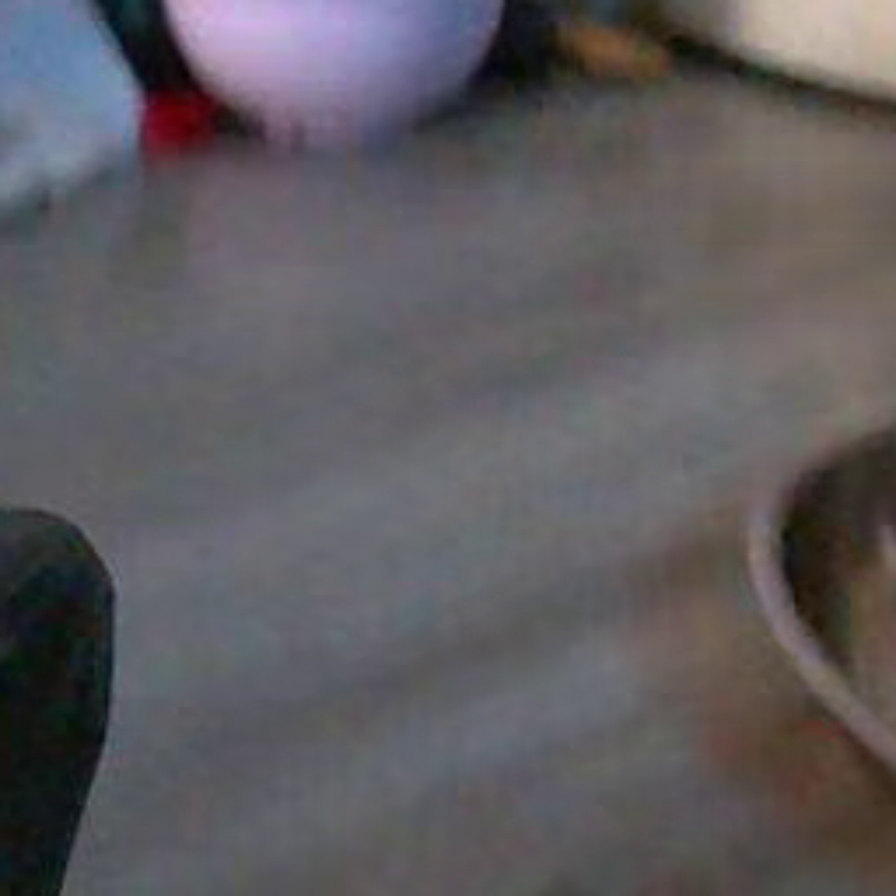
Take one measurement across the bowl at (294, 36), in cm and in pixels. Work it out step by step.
Actual size ≈ 12.1 cm
Endpoints: (173, 36), (491, 36)
Size in the image = 491 − 173 = 318 px
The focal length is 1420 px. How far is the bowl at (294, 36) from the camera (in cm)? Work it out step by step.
Distance = focal length × actual size / size in the image = 1420 × 12.1 / 318 = 54.0 cm
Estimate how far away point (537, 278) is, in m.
0.43
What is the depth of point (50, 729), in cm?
8.8
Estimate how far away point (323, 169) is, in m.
0.52
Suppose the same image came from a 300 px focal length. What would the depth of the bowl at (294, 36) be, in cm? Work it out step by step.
Distance = focal length × actual size / size in the image = 300 × 12.1 / 318 = 11.4 cm
